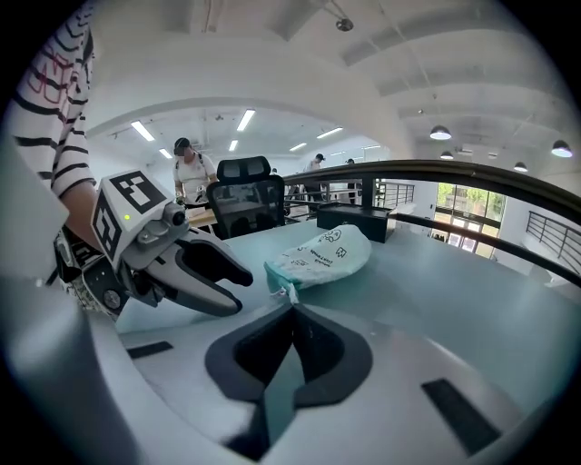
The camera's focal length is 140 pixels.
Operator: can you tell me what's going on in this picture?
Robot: it's a fisheye view of two grippers working at a table in a bright, open room, with a few people in the background.
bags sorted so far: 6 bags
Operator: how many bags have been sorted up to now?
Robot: 6 bags have been sorted so far.
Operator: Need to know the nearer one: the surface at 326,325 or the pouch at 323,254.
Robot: the surface at 326,325
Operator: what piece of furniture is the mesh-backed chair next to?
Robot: the table
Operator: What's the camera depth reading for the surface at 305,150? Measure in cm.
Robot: 497.6 cm
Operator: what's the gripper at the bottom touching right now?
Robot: its black jaws are at the gathered end of a pale teal plastic bag.
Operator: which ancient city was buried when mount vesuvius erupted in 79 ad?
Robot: pompeii was buried by the eruption, along with nearby herculaneum.
